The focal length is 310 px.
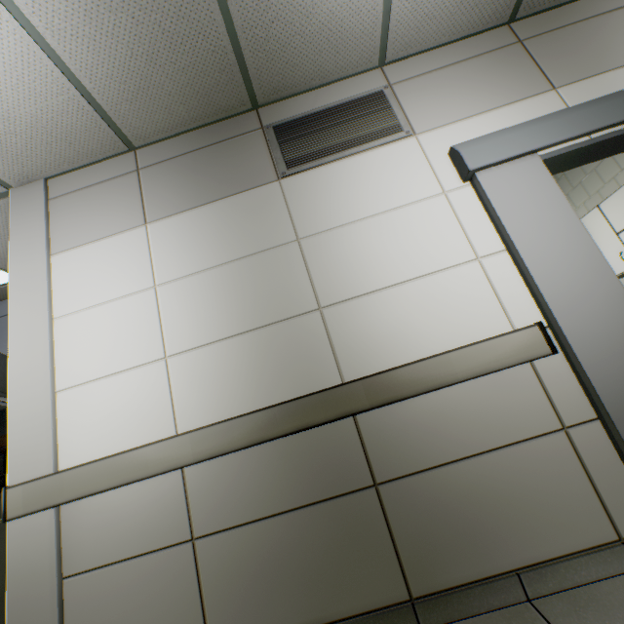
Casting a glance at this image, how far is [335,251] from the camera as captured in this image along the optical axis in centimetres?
201

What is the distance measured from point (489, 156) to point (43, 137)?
2.96 metres

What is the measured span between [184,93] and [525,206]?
91.6 inches

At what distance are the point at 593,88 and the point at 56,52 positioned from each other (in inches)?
133

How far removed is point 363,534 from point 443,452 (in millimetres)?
575

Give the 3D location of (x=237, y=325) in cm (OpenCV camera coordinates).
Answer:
(-46, 8, 194)

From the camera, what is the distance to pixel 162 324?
200cm

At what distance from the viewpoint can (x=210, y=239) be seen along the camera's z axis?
7.02 feet

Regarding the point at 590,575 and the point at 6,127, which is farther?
the point at 6,127

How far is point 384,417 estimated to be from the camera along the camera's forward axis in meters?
1.70

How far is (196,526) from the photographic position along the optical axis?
1.66 m

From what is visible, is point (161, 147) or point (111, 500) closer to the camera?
point (111, 500)

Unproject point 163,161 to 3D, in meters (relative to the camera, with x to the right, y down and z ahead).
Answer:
(-1.13, -1.15, 2.38)

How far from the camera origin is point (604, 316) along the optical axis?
1.63 meters

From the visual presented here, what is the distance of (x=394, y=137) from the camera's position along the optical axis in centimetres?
218

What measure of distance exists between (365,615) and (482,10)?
12.3 feet

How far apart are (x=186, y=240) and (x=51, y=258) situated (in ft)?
3.36

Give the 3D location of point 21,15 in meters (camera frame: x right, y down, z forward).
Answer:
(-1.48, -1.51, 1.59)

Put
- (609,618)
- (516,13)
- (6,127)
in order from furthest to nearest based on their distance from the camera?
(516,13)
(6,127)
(609,618)

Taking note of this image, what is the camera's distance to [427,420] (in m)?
1.67

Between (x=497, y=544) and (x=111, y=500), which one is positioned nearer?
(x=497, y=544)

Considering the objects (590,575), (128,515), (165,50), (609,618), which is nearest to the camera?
(609,618)

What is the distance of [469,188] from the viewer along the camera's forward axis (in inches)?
79.4
